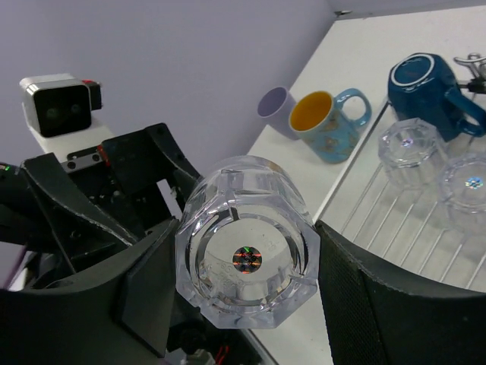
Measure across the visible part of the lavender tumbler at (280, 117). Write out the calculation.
True size: about 6.7 cm
Opposite edges: (272, 126), (295, 101)
Apparent size = sqrt((295 - 272)^2 + (126 - 101)^2) = 34 px
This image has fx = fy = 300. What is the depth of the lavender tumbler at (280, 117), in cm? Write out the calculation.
Depth = focal length * true size / apparent size = 300 * 6.7 / 34 = 59.1 cm
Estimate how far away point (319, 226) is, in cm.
13.5
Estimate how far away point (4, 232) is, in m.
0.266
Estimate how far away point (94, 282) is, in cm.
7.4
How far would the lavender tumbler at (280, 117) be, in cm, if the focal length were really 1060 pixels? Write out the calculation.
Depth = focal length * true size / apparent size = 1060 * 6.7 / 34 = 208.9 cm
